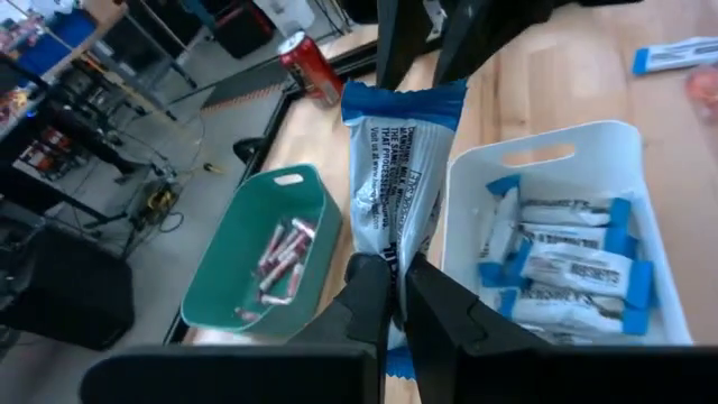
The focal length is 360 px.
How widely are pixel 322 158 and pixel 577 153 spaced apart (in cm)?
36.9

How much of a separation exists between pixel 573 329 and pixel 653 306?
51 mm

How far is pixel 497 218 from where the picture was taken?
0.323m

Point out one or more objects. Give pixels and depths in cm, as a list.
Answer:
- blue-and-white candy packet (401,184): 9.3 cm

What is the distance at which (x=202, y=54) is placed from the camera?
4.931m

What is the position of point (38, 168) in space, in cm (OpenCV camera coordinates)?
(-388.3, -43.8, 431.4)

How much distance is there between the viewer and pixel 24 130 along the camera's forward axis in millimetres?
2662

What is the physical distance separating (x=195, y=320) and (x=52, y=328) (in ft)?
7.085

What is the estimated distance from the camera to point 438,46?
22.86 inches

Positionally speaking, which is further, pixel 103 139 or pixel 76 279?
pixel 103 139

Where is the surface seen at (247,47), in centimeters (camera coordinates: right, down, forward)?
(-125.0, -171.7, 393.5)

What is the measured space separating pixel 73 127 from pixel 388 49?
3843 millimetres

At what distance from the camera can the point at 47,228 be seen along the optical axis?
2.229 metres

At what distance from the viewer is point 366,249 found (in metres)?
0.098

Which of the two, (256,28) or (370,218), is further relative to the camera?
(256,28)

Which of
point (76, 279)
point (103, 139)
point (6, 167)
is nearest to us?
point (76, 279)

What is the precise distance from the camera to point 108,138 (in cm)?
355.7

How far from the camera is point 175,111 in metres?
4.210
